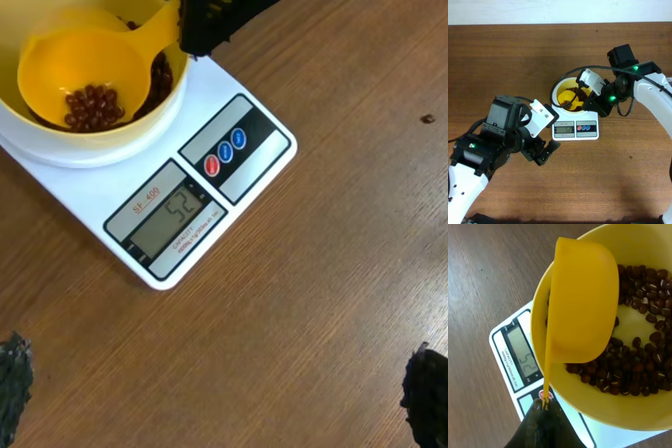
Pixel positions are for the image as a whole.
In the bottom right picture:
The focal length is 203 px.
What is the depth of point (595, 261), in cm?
9.6
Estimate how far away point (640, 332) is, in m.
0.148
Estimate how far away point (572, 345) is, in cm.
9.7
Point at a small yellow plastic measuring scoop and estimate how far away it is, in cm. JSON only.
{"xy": [584, 298], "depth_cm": 9.4}
